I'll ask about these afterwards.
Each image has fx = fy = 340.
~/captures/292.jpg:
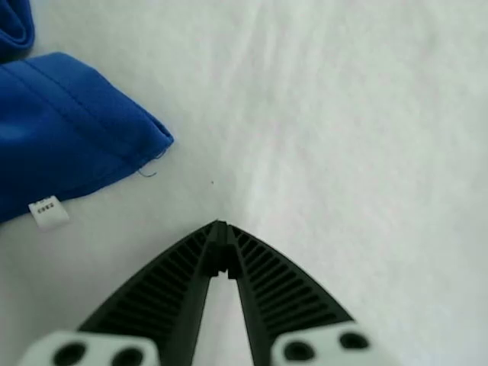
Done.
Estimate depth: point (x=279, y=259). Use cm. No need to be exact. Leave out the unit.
10
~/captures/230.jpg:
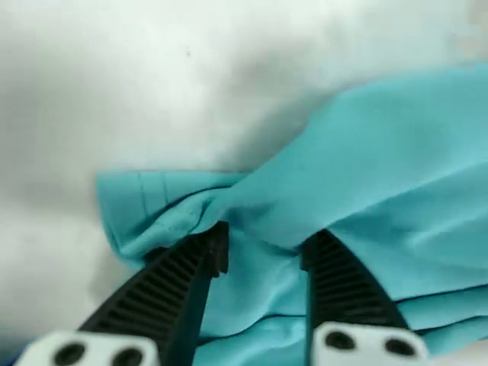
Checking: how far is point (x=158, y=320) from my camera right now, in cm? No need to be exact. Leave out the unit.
8
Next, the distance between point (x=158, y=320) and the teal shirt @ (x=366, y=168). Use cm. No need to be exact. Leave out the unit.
7
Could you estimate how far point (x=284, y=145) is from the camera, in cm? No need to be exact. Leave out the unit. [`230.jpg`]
10
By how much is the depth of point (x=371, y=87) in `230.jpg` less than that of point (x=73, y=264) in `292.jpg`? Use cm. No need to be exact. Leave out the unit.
5
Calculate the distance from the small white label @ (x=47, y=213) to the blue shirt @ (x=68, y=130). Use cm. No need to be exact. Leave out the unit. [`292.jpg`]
5
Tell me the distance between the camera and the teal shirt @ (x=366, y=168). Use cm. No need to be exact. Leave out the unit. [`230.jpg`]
10
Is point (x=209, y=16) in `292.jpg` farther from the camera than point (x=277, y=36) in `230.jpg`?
Yes
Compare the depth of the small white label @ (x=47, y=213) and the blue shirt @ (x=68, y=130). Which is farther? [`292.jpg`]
small white label
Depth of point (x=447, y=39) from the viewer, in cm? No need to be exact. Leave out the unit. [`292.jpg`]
12
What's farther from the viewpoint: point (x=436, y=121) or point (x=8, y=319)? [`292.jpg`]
point (x=8, y=319)
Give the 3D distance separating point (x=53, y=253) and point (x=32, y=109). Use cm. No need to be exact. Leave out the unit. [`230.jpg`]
6
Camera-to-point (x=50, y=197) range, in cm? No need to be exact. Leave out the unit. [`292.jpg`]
14
